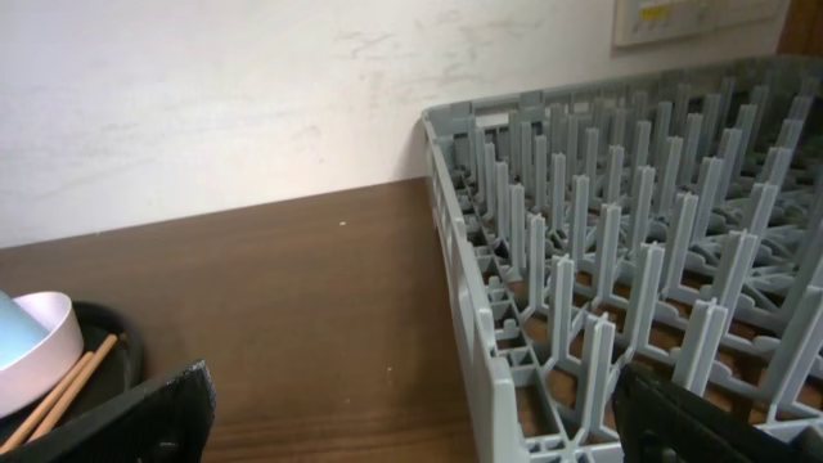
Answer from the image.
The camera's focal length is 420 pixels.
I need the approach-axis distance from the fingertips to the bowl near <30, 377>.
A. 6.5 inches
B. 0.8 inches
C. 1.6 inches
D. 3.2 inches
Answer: A.
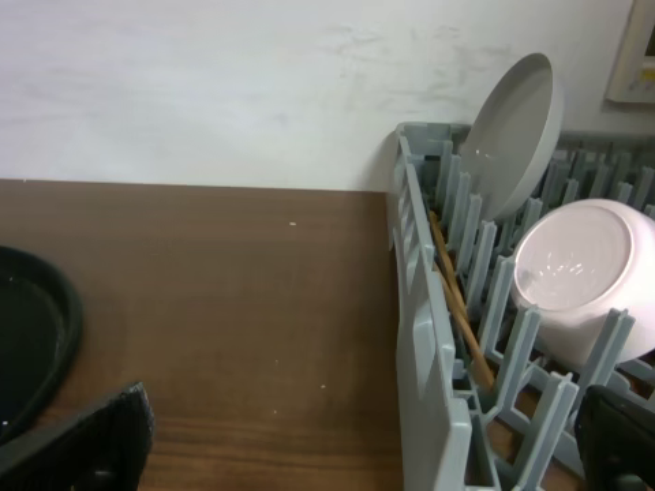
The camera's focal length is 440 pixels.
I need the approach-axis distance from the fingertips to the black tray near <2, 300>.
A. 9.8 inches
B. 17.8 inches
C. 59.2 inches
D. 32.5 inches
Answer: A.
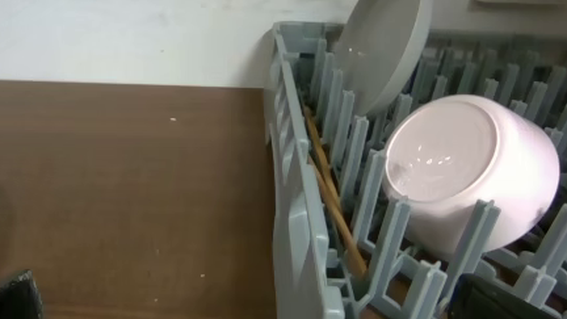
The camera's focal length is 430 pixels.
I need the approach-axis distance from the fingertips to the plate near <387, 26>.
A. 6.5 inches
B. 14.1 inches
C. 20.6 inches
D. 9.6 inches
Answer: B.
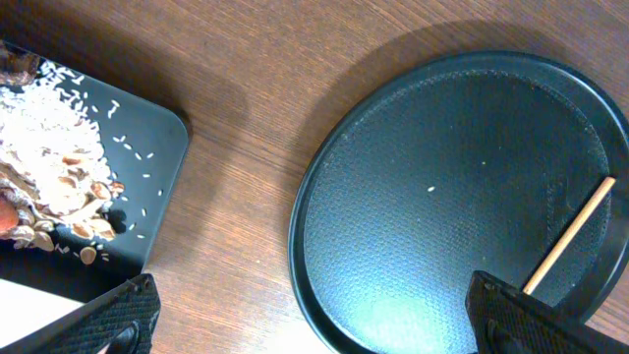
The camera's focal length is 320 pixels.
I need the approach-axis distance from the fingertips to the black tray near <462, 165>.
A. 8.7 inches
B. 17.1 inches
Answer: A.
